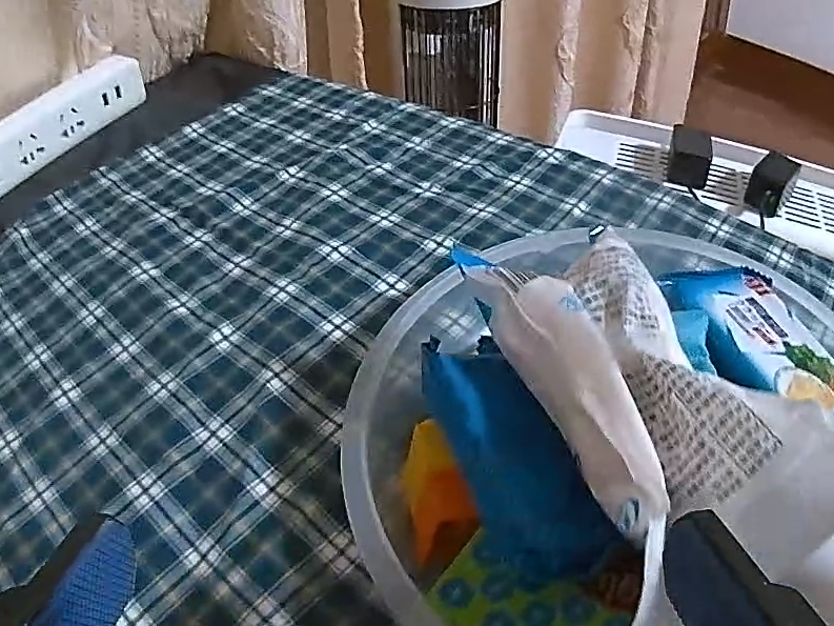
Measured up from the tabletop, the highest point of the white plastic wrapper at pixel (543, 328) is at 87 mm.
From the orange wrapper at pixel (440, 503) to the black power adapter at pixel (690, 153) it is 517 mm.
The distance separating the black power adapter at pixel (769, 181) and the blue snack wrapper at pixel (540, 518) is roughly 518 mm.
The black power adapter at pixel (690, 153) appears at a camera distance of 574 mm.
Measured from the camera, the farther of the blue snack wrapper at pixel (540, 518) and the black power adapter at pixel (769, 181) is the black power adapter.
